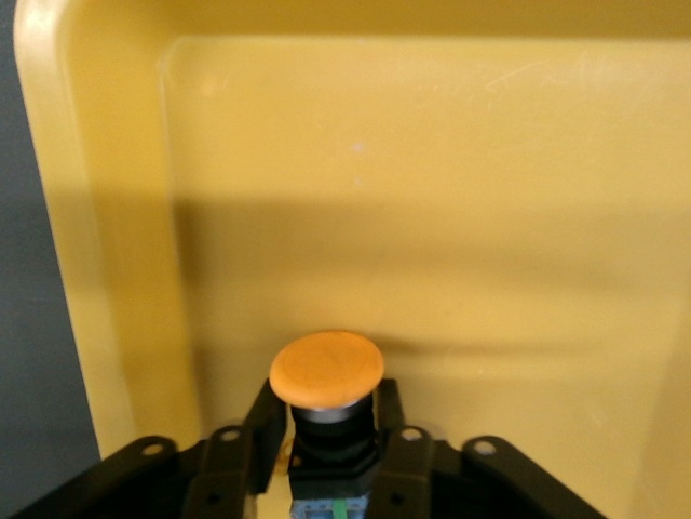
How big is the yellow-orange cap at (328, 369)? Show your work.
True span ≈ 3.8 cm
Edge pixels: (270, 369), (382, 369)
Span in the image = 382 − 270 = 112 px
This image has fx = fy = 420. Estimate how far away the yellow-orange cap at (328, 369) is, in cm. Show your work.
Depth = focal length × true span / span in the image = 420 × 3.8 / 112 = 14.2 cm
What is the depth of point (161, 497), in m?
0.104
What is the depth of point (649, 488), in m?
0.177
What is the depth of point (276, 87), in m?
0.136
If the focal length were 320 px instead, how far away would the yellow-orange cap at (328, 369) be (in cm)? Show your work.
Depth = focal length × true span / span in the image = 320 × 3.8 / 112 = 10.9 cm
